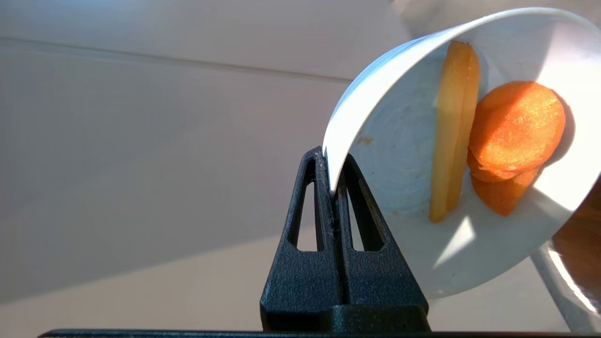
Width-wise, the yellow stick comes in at 1.4 cm.
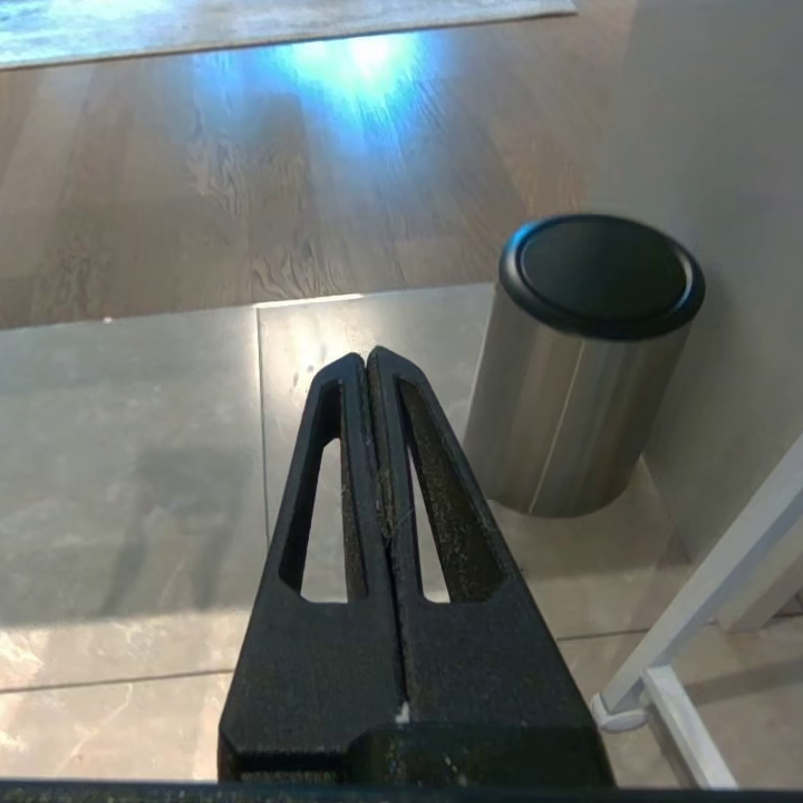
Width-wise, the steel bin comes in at 19.2 cm.
